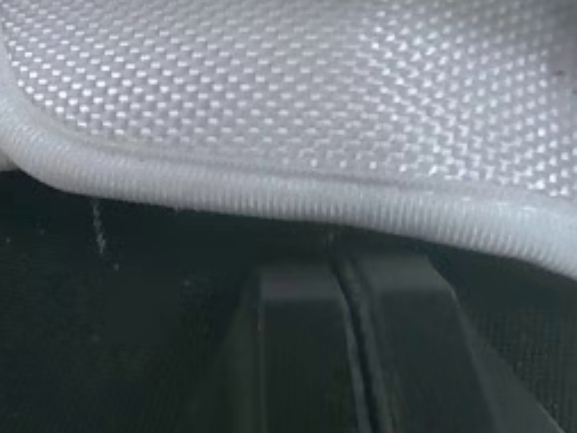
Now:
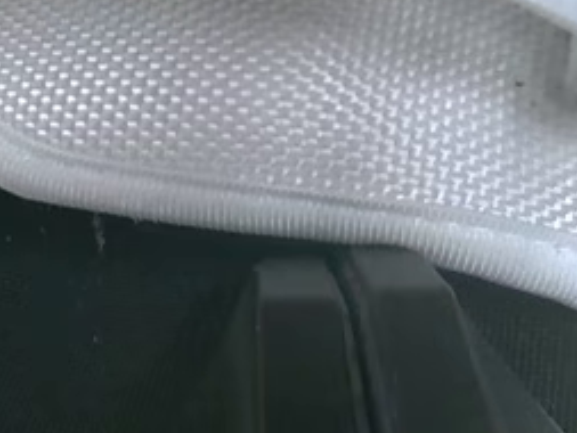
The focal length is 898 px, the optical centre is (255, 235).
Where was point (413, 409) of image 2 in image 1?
on the gripper
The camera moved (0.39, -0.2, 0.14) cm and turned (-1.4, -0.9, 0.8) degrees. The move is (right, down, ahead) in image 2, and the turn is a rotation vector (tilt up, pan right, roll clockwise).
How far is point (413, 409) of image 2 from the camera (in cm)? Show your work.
In image 1: it moves with the camera, so can't triangulate
Estimated depth ≈ 6.2 cm
